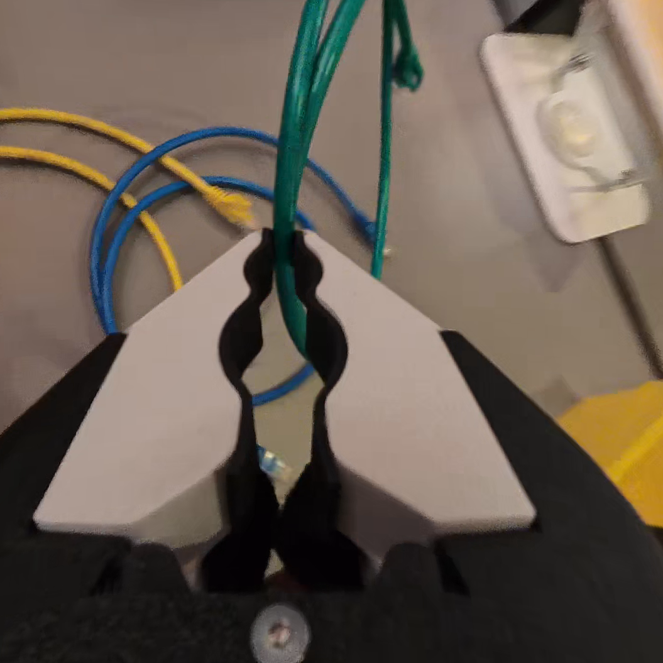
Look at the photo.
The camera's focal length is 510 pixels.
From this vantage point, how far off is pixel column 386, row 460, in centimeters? Approximately 7.4 cm
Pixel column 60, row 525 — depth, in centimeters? Approximately 6.3 cm
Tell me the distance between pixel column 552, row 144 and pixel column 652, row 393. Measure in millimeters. Approximately 262 mm
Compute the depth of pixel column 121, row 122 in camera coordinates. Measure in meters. Approximately 0.303 m
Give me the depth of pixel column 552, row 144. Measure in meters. Approximately 0.514 m
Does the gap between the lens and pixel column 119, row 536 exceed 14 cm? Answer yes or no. No
